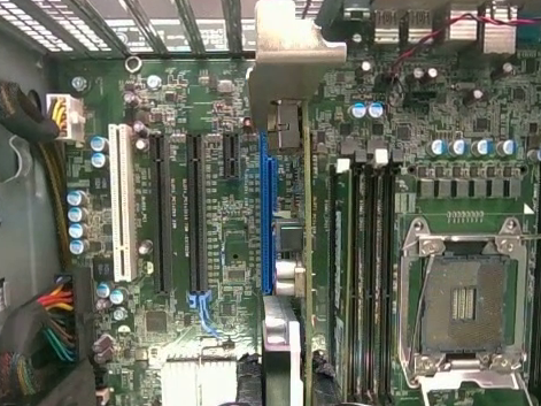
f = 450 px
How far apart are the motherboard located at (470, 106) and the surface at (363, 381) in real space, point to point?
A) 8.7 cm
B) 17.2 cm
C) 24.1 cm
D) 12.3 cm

B

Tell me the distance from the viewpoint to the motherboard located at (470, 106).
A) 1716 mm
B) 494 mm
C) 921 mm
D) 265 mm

D

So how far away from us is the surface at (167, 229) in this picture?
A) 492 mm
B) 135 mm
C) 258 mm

C

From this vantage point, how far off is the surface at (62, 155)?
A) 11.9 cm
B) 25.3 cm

B

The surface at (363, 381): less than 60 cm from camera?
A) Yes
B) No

A

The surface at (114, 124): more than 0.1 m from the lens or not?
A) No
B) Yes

B

